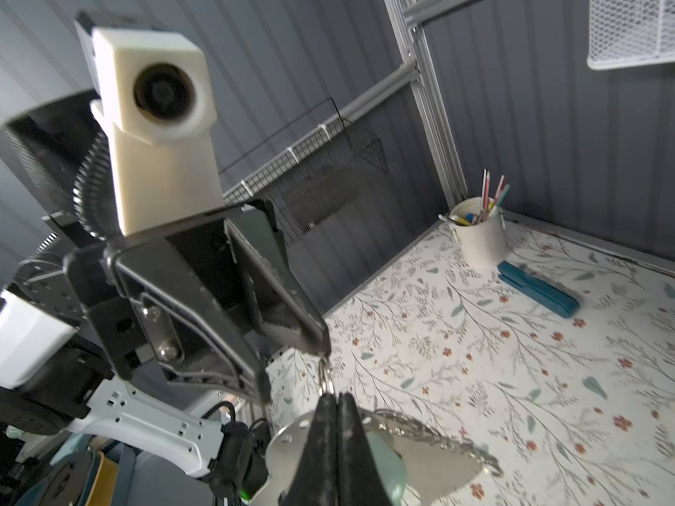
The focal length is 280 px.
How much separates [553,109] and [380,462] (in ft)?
2.02

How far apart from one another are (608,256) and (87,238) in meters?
0.74

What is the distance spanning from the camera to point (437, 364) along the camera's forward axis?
1.756ft

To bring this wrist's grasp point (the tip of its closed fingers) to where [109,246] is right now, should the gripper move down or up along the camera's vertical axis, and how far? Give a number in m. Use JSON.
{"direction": "up", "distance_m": 0.051}

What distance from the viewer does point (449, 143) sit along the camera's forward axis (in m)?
0.78

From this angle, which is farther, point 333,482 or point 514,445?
point 514,445

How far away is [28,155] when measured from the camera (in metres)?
0.16

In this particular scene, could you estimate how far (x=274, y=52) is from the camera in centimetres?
56.4

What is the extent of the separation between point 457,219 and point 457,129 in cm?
26.5

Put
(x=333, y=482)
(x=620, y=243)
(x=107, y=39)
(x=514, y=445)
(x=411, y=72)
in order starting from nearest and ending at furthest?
(x=333, y=482) < (x=107, y=39) < (x=514, y=445) < (x=620, y=243) < (x=411, y=72)

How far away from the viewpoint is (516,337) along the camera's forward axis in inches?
19.62

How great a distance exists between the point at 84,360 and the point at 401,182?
0.73 m

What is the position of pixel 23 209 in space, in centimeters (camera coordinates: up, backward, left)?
(7.4, -51.4, 56.9)

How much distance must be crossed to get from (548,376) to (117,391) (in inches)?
24.65

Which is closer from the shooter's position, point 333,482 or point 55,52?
point 333,482

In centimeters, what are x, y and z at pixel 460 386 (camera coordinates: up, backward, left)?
(-21.3, -48.9, -21.0)

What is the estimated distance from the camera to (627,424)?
1.185ft

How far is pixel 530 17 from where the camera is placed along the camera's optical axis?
44.1 cm

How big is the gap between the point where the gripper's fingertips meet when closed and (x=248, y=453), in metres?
0.50

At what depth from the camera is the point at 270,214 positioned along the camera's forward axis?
0.594ft

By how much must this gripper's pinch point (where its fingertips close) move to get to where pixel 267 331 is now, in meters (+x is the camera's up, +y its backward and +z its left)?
(0.010, -0.055, 0.036)

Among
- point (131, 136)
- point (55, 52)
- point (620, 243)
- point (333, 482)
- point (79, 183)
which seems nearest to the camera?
point (333, 482)

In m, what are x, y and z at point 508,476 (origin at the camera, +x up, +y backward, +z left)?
(-0.279, -0.384, -0.229)

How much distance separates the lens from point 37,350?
0.912 feet

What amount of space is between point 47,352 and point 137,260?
11.02 inches

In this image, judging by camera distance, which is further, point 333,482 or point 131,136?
point 131,136

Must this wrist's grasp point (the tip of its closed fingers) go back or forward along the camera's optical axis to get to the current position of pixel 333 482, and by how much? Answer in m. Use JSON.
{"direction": "back", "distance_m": 0.033}
